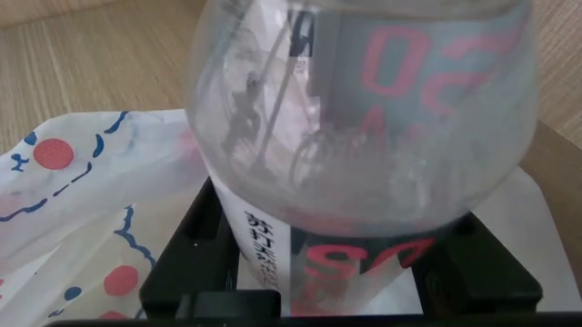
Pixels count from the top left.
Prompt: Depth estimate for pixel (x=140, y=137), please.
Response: Roughly 112 millimeters from the viewpoint.

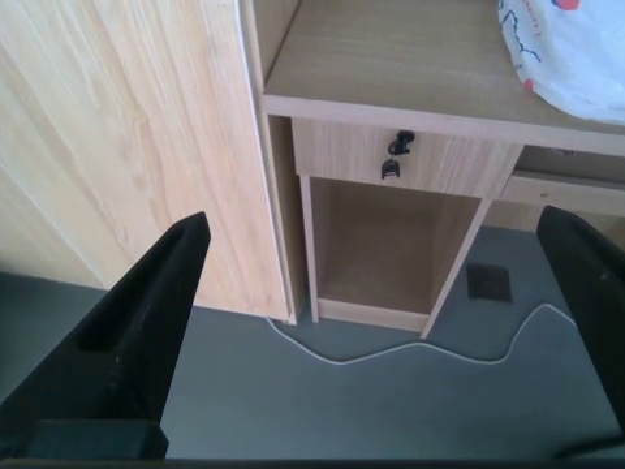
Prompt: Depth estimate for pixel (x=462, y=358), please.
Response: Roughly 1076 millimeters from the viewpoint.

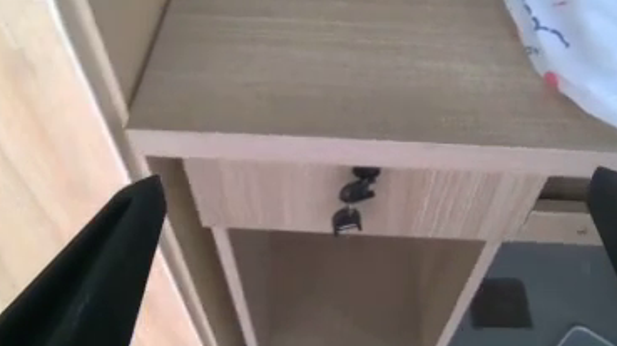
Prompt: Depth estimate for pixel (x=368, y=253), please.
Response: Roughly 1024 millimeters from the viewpoint.

